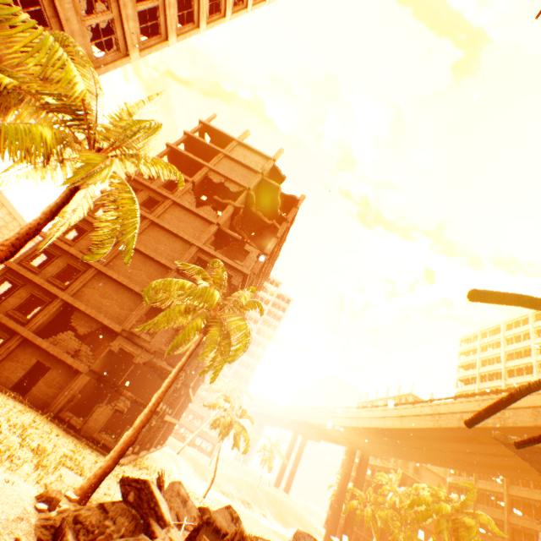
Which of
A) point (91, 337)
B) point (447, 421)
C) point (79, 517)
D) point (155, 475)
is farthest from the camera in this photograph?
point (447, 421)

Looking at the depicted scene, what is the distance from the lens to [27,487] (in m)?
6.76

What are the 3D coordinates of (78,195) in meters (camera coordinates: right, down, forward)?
(-7.24, -2.82, 10.19)

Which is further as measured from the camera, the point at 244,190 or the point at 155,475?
the point at 244,190

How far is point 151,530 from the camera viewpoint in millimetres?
6000

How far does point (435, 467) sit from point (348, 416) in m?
23.7

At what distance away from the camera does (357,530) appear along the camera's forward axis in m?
54.3

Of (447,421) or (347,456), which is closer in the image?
(447,421)

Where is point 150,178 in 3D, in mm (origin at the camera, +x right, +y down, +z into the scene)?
(-13065, -10018, 29547)

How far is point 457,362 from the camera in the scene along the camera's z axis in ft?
180

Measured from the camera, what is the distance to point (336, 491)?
47.8 metres

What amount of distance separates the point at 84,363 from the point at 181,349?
7326 mm

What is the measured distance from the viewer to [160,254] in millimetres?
23406

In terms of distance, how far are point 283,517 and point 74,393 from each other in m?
51.9

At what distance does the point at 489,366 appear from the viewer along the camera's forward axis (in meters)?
47.8

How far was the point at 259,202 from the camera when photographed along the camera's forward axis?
3397 cm

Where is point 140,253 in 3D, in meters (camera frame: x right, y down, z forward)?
(-11.07, -1.48, 23.08)

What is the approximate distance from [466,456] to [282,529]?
32204mm

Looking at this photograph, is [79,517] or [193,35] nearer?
[79,517]

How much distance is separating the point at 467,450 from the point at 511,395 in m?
44.4

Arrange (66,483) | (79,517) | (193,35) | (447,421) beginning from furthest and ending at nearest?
(447,421), (193,35), (66,483), (79,517)

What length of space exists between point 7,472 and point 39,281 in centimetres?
1646

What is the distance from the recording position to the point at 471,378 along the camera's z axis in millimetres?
51750
